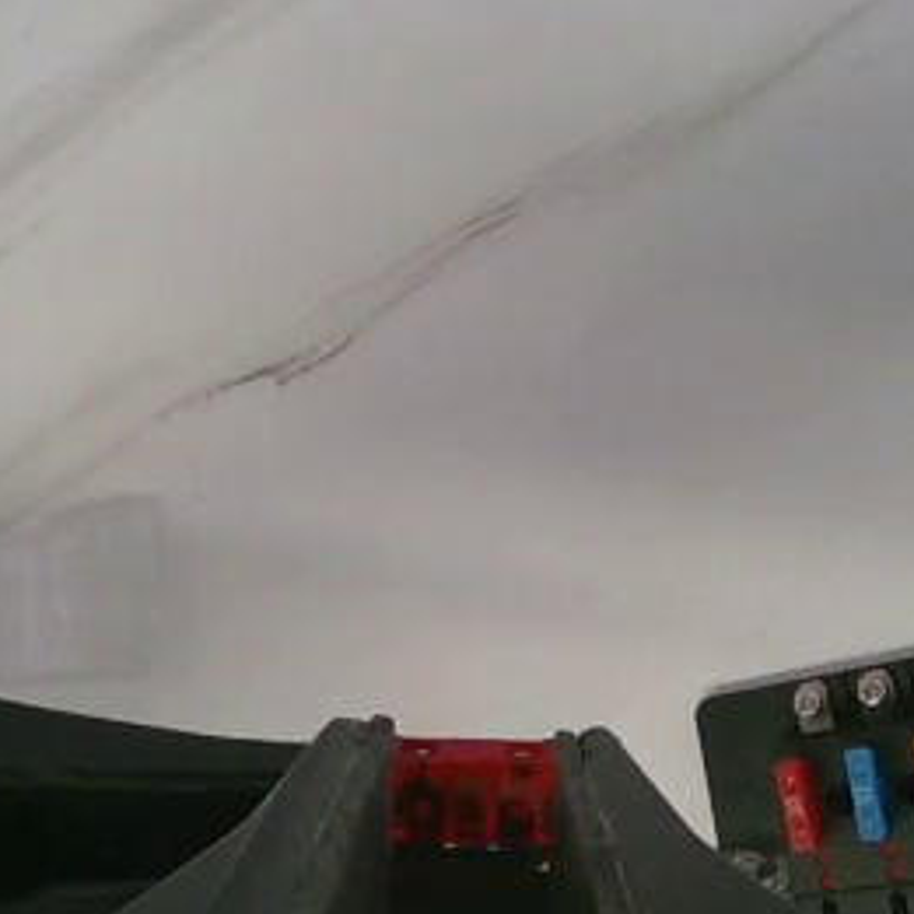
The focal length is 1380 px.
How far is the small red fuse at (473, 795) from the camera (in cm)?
15.3
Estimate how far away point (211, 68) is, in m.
0.440
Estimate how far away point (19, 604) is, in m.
0.477
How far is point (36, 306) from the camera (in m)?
0.481
